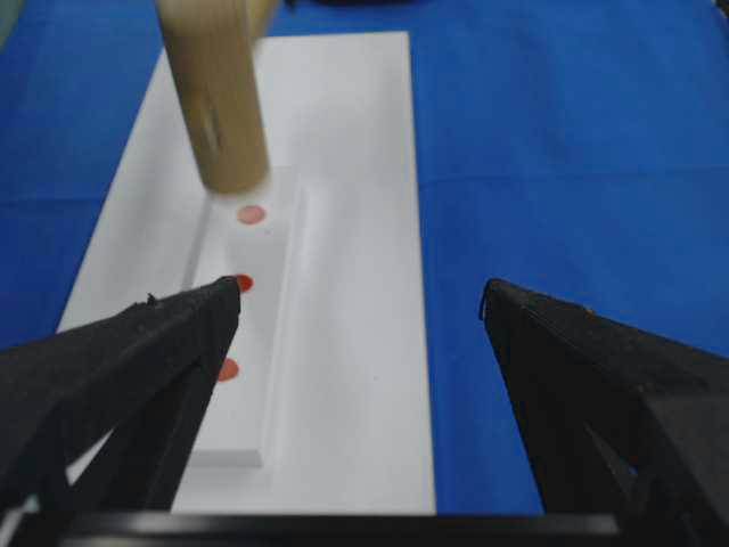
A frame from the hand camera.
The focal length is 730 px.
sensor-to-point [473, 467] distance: 37.7 cm.
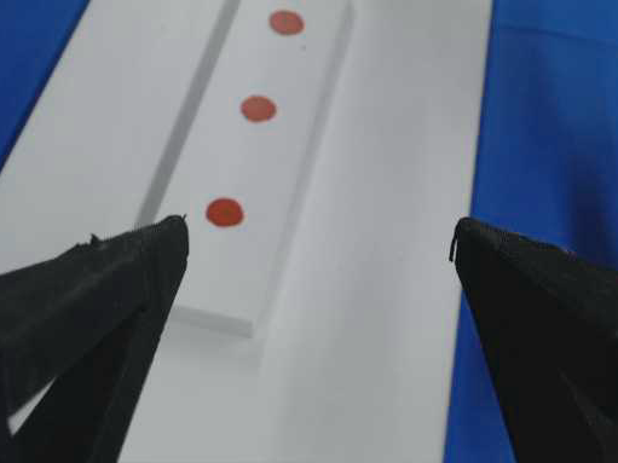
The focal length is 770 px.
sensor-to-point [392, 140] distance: 40.2 cm.
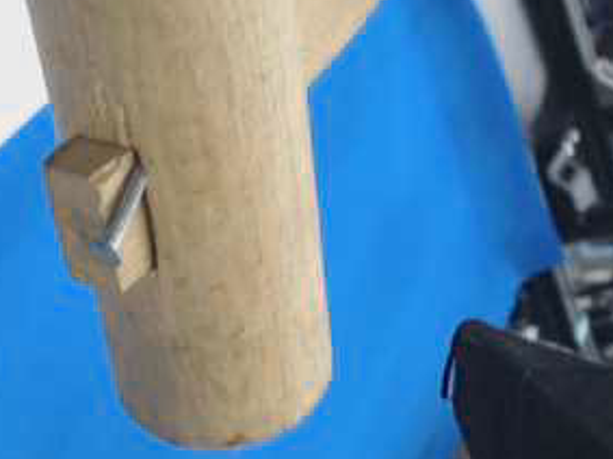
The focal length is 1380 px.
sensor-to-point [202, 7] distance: 14.1 cm.
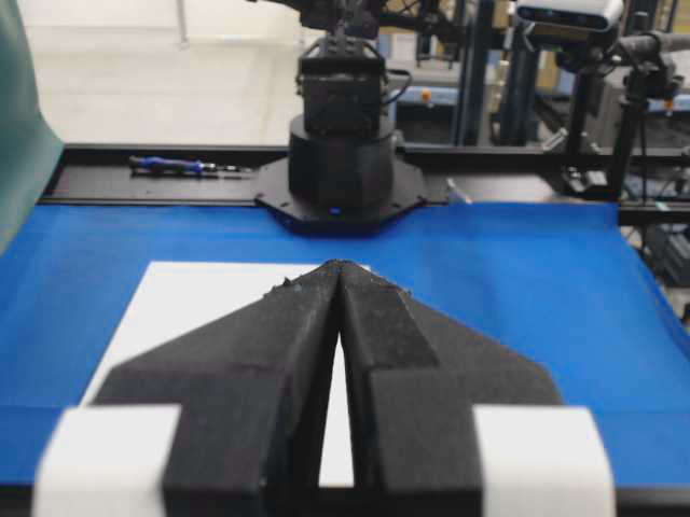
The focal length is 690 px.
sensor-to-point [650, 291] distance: 67.1 cm.
